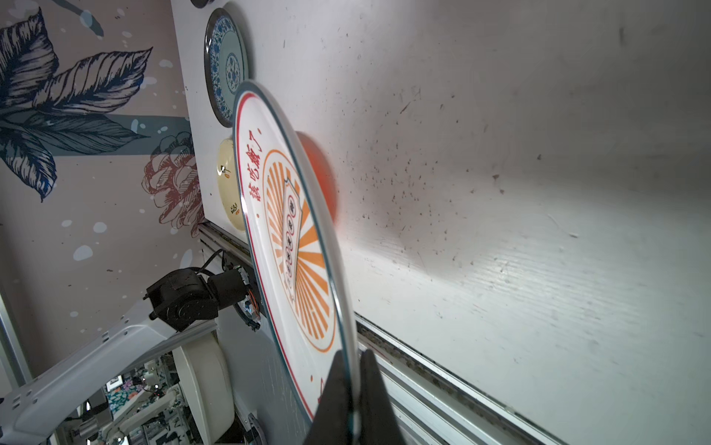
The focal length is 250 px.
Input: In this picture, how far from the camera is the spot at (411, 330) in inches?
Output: Around 9.5 inches.
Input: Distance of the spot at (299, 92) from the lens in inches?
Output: 11.5 inches, roughly.
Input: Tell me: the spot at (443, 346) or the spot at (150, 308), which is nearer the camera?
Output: The nearer one is the spot at (443, 346).
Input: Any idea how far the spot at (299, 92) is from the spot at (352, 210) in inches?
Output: Somewhere around 5.7 inches.
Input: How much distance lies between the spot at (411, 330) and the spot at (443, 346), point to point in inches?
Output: Just about 1.3 inches.
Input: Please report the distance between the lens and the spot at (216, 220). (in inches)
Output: Estimated at 23.4 inches.
